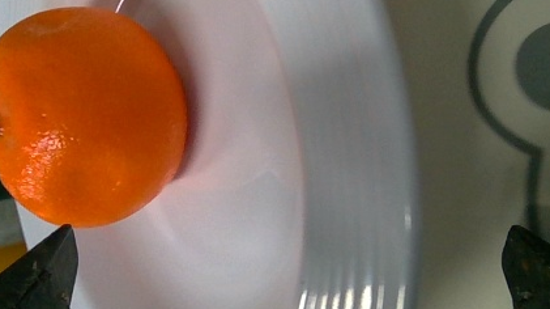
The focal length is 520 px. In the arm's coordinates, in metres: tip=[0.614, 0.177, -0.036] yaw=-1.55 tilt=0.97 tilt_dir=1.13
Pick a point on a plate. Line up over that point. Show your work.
Plate: pixel (248, 303)
Spot straight below the gripper: (332, 223)
Gap right in the image ≈ -0.047 m
Gap up in the image ≈ -0.043 m
Image right, in the arm's axes = (cos(yaw), sin(yaw)) = (cos(-1.55), sin(-1.55)) = (0.021, -1.000)
Image up, in the arm's axes = (-sin(yaw), cos(yaw)) = (1.000, 0.021)
Move = gap right × image right + gap up × image up = -0.047 × (0.021, -1.000) + (-0.043) × (1.000, 0.021) = (-0.044, 0.046) m
Target = tip + move = (0.614, 0.177) + (-0.044, 0.046) = (0.570, 0.223) m
Length of the move = √((-0.044)² + 0.046²) = 0.064 m
Lined up to begin with (within 0.02 m)? 0.064 ≥ 0.02, so no
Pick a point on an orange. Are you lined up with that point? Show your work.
Orange: pixel (85, 117)
Spot straight below the gripper: (332, 223)
Gap right in the image ≈ -0.077 m
Gap up in the image ≈ 0.015 m
Image right, in the arm's axes = (cos(yaw), sin(yaw)) = (cos(-1.55), sin(-1.55)) = (0.021, -1.000)
Image up, in the arm's axes = (-sin(yaw), cos(yaw)) = (1.000, 0.021)
Move = gap right × image right + gap up × image up = -0.077 × (0.021, -1.000) + 0.015 × (1.000, 0.021) = (0.013, 0.077) m
Target = tip + move = (0.614, 0.177) + (0.013, 0.077) = (0.627, 0.254) m
Length of the move = √(0.013² + 0.077²) = 0.078 m
Lined up (within 0.02 m)? 0.078 ≥ 0.02, so no
